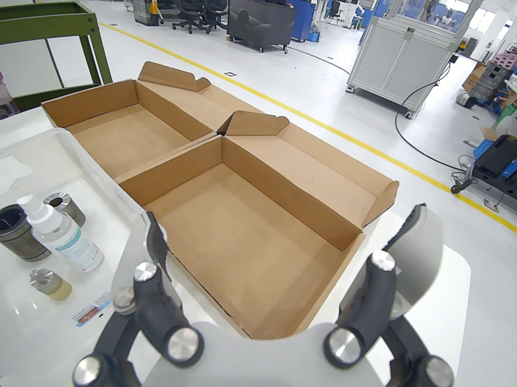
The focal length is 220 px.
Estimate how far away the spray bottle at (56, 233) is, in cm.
22.5
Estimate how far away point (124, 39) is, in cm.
269.8
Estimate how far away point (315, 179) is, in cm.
43.6
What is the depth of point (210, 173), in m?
0.452
